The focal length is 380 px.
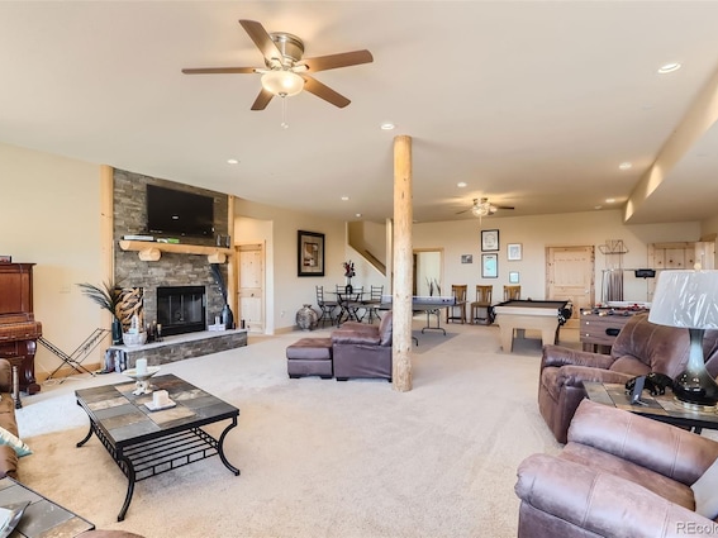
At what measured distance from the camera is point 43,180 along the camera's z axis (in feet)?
15.6

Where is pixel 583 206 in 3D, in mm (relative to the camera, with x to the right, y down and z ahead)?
(4980, -1380, 8533)

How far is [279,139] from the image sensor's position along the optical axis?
14.5 feet

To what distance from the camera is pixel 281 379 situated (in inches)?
186

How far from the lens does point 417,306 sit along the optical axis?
7480 mm

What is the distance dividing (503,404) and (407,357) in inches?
42.2

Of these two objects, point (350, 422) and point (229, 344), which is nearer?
point (350, 422)

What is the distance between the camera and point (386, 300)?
30.0ft

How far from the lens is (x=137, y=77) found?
9.67 ft

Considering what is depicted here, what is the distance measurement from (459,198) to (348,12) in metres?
5.74

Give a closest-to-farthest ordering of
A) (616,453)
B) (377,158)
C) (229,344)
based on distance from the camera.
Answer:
(616,453)
(377,158)
(229,344)

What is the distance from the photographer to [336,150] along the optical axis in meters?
4.75

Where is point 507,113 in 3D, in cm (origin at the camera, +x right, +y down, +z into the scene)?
(142, -149, 366)

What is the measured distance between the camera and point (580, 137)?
169 inches

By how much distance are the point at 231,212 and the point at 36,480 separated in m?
5.50

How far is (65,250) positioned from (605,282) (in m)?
10.5

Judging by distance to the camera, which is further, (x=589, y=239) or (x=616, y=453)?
(x=589, y=239)

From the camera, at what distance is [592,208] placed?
872 centimetres

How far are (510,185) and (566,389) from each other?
14.8 feet

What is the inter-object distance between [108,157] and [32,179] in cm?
88

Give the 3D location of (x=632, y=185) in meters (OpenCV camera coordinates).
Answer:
(4.68, -1.43, 6.58)

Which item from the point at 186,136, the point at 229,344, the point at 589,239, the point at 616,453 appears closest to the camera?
the point at 616,453
